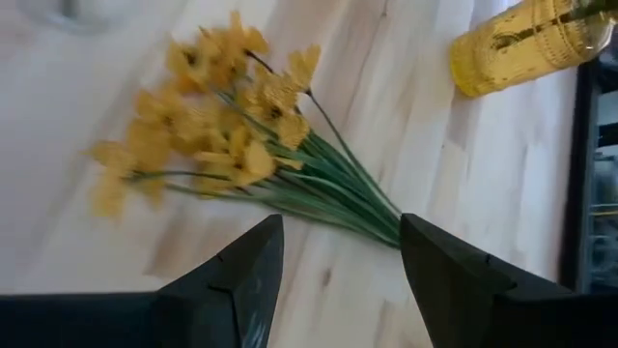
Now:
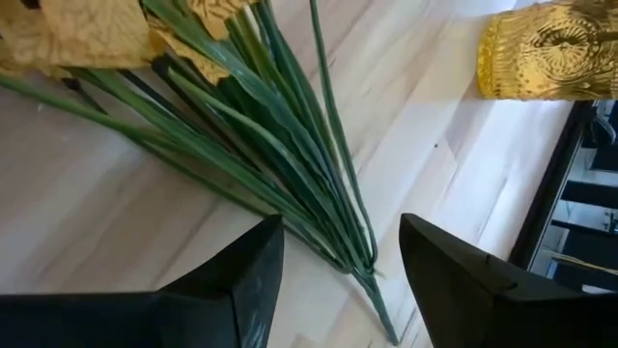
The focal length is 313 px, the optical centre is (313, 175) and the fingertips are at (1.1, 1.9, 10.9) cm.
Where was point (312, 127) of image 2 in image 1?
[347, 168]
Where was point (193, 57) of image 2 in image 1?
[288, 162]
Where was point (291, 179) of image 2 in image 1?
[344, 201]
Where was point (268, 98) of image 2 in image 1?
[320, 164]
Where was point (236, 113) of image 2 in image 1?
[307, 176]
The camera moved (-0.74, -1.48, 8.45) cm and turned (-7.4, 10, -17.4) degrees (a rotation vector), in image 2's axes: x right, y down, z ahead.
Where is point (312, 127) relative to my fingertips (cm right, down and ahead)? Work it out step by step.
Match in image 1: (347, 168)
Lens distortion: small, but the parallax is too slight for a reliable depth
Estimated depth ≈ 12.8 cm
Right of the camera = (x − centre x) × depth / focal length = (312 − 313) × 12.8 / 313 = 0.0 cm
Down from the camera = (y − centre y) × depth / focal length = (127 − 175) × 12.8 / 313 = -2.0 cm
Offset = (right, down, depth) − fingertips = (0.0, -2.0, 12.8) − (1.1, 1.9, 10.9) = (-1.1, -3.9, 1.9) cm
Would closing now pinch that exact spot? no
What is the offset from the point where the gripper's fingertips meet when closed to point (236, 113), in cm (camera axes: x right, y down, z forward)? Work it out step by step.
Match in image 1: (307, 176)
Lens distortion: small
Without the rotation = (307, 176) rotated by (7.4, -10, 17.4) degrees = (258, 125)
Shift in x = 258 − 236 = 22 px
Pixels from centre = 258 − 313 = -55 px
Depth = (focal length × move right − pixels from centre × move ahead) / shift = (313 × (-0.74) − (-55) × 8.45) / 22 = (-231.62 − (-464.75)) / 22 = 233.13 / 22 = 10.6 cm
Right of the camera = (x − centre x) × depth / focal length = (236 − 313) × 10.6 / 313 = -2.6 cm
Down from the camera = (y − centre y) × depth / focal length = (113 − 175) × 10.6 / 313 = -2.1 cm
Offset = (right, down, depth) − fingertips = (-2.6, -2.1, 10.6) − (1.1, 1.9, 10.9) = (-3.7, -4.0, -0.3) cm
Would closing now pinch that exact spot? no
